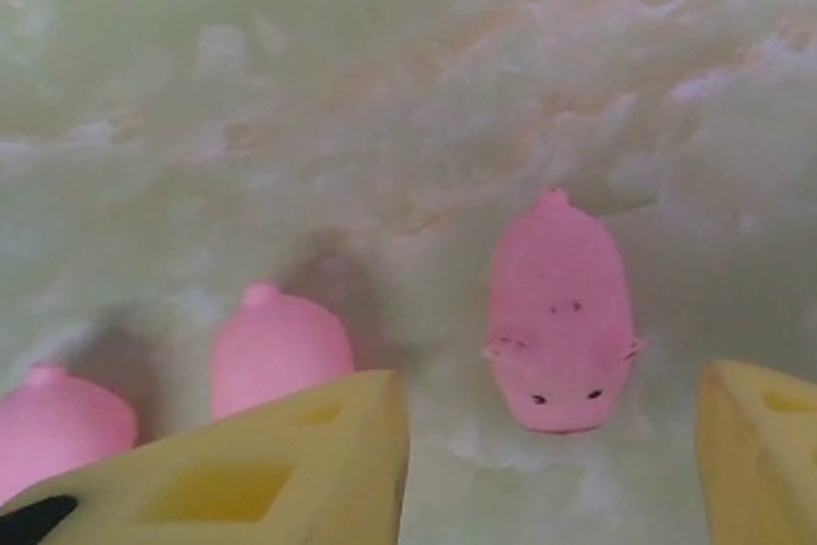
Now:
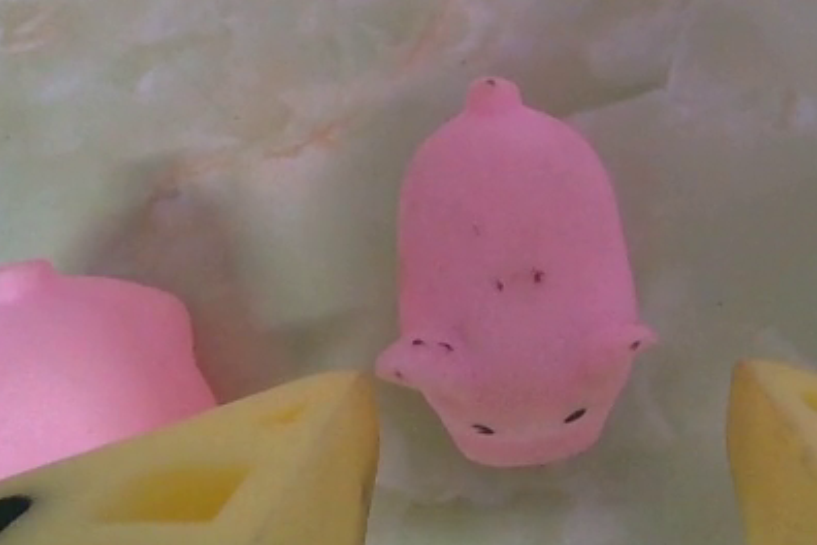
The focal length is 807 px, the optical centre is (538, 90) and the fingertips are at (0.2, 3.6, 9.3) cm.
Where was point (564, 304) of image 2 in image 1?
[592, 324]
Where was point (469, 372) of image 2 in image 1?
[532, 361]
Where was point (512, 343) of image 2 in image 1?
[560, 344]
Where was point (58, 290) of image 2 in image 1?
[280, 301]
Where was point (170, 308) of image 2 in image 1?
[335, 324]
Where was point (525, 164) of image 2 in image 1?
[572, 239]
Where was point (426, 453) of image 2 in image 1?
[492, 427]
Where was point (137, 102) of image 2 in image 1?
[314, 193]
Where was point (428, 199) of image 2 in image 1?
[511, 255]
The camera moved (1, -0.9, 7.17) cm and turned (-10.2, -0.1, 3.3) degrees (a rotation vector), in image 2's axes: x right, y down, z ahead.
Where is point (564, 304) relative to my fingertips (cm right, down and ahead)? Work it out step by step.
In image 1: (592, 324)
Lens distortion: small
With the camera's turn undone = (592, 324) rotated by (10.2, 0.1, -3.3) degrees = (600, 171)
Shift in y = 171 - 304 = -133 px
Pixels from centre = 171 - 90 = 81 px
Depth = (focal length * move down - pixels from centre * move ahead) / shift = (807 * (-0.9) - 81 * 7.17) / (-133) = (-726.3 - 580.77) / (-133) = -1307.07 / (-133) = 9.8 cm
Right of the camera = (x - centre x) * depth / focal length = (564 - 538) * 9.8 / 807 = 0.3 cm
Down from the camera = (y - centre y) * depth / focal length = (304 - 90) * 9.8 / 807 = 2.6 cm
Offset = (right, down, depth) - fingertips = (0.3, 2.6, 9.8) - (0.2, 3.6, 9.3) = (0.1, -1.0, 0.5) cm
Would the fingertips close on that exact spot? maybe
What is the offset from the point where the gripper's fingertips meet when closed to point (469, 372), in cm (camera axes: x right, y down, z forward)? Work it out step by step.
In image 1: (532, 361)
Lens distortion: small
With the camera's turn undone = (532, 361) rotated by (10.2, 0.1, -3.3) degrees = (545, 209)
Shift in y = 209 - 372 = -163 px
Pixels from centre = 209 - 90 = 119 px
Depth = (focal length * move down - pixels from centre * move ahead) / shift = (807 * (-0.9) - 119 * 7.17) / (-163) = (-726.3 - 853.23) / (-163) = -1579.53 / (-163) = 9.7 cm
Right of the camera = (x - centre x) * depth / focal length = (469 - 538) * 9.7 / 807 = -0.8 cm
Down from the camera = (y - centre y) * depth / focal length = (372 - 90) * 9.7 / 807 = 3.4 cm
Offset = (right, down, depth) - fingertips = (-0.8, 3.4, 9.7) - (0.2, 3.6, 9.3) = (-1.0, -0.2, 0.4) cm
Would the fingertips close on that exact spot? yes
